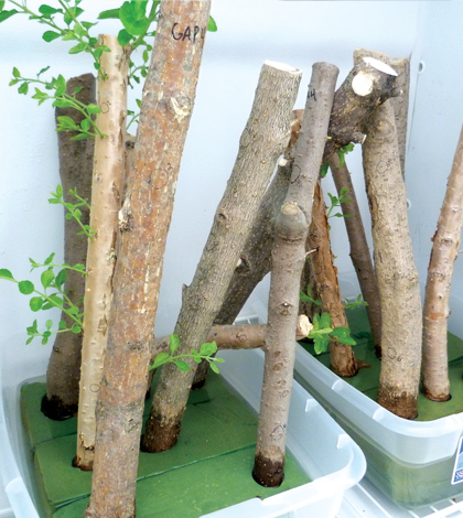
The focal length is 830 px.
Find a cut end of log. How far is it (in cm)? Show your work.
Location: (282, 66)
Edges: (264, 62), (301, 72)
Span in pixels = √((301 - 264)² + (72 - 62)²) = 38 px
Actual span ≈ 3.7 cm
Depth = focal length · actual span / span in pixels = 830 · 3.7 / 38 = 80.8 cm
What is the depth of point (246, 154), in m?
0.801
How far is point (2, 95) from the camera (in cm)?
93.4
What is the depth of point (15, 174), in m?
0.970
